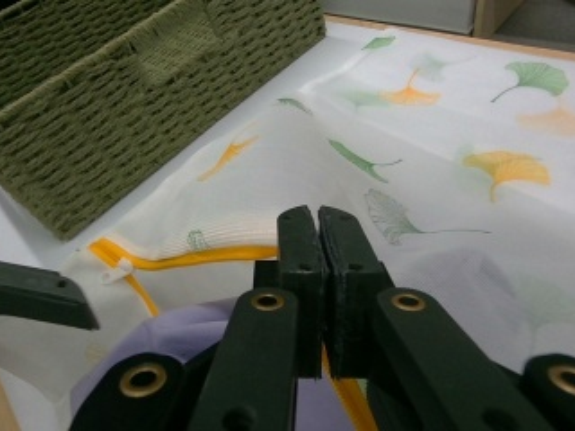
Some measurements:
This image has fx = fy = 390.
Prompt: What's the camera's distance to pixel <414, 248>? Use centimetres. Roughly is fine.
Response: 26cm, roughly.

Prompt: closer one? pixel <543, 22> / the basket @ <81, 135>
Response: I'd say the basket @ <81, 135>.

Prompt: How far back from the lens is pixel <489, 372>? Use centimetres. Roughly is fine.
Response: Estimated at 5cm.

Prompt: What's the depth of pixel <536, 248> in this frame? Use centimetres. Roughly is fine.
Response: 24cm or so.

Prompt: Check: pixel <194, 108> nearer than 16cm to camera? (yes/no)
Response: no

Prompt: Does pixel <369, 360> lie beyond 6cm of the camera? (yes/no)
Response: yes

